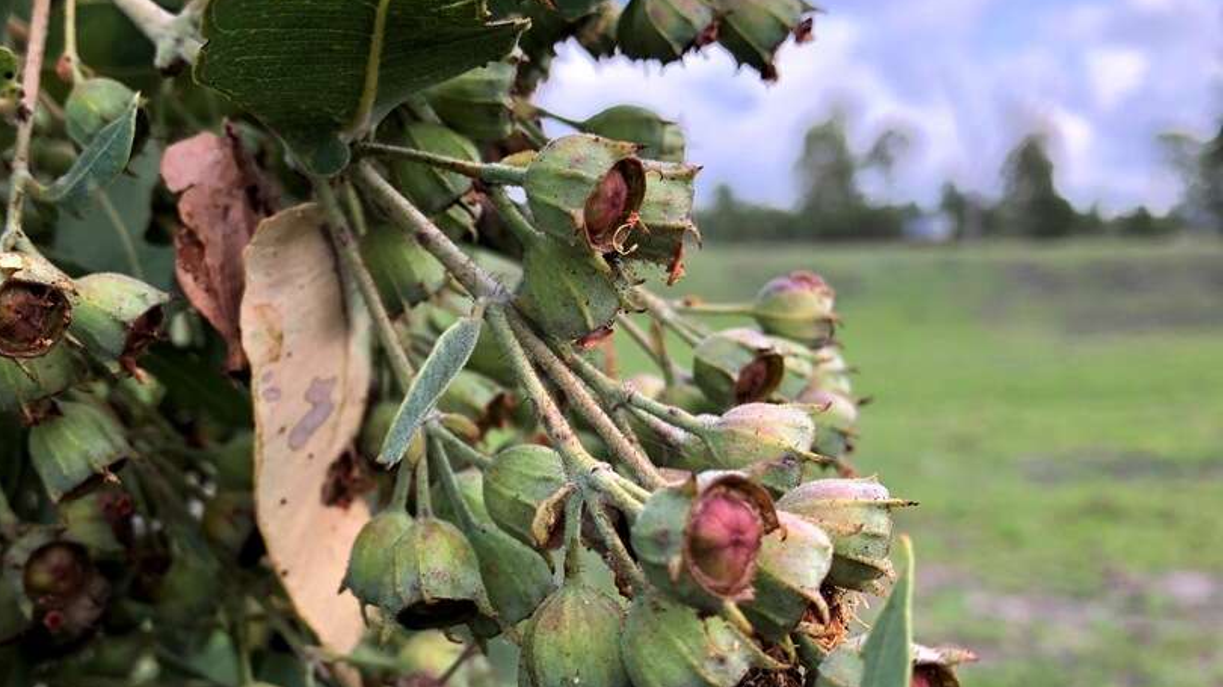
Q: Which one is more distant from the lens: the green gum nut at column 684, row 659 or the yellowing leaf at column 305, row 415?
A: yellowing leaf
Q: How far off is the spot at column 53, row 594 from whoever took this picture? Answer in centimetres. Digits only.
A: 29.0
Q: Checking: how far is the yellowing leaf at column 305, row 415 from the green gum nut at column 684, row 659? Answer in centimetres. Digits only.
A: 7.2
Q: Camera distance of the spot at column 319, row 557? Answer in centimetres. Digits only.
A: 28.9
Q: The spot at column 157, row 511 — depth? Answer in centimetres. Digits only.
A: 31.5
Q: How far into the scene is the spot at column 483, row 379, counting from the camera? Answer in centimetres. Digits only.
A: 29.6
